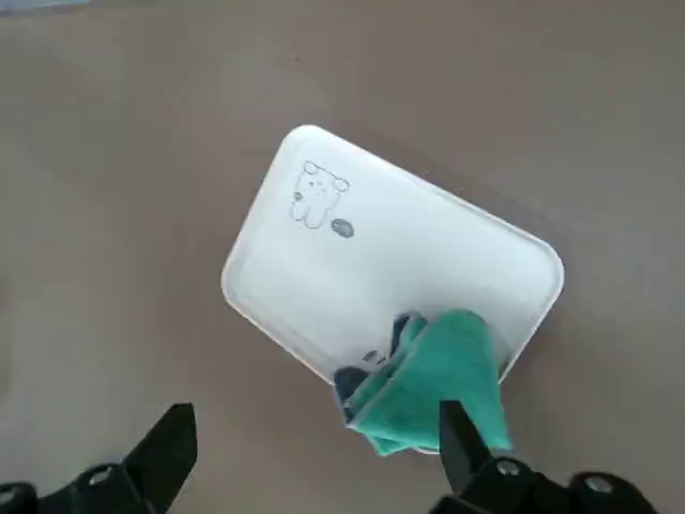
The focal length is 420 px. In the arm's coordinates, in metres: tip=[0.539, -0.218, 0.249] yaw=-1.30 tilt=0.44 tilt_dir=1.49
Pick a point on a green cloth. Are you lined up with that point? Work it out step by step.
Green cloth: at (443, 358)
Where the gripper would land: (440, 328)
Error right in the image ≈ 0.005 m
Error up in the image ≈ -0.024 m
Image right, in the arm's axes = (cos(yaw), sin(yaw)) = (cos(-1.30), sin(-1.30)) = (0.267, -0.964)
Image up, in the arm's axes = (-sin(yaw), cos(yaw)) = (0.964, 0.267)
Move = error right · image right + error up · image up = 0.005 · (0.267, -0.964) + (-0.024) · (0.964, 0.267) = (-0.022, -0.011) m
Goal = tip + move = (0.539, -0.218) + (-0.022, -0.011) = (0.517, -0.229) m
Distance to move = √((-0.022)² + (-0.011)²) = 0.025 m
Lined up (within 0.02 m)? 0.025 ≥ 0.02, so no
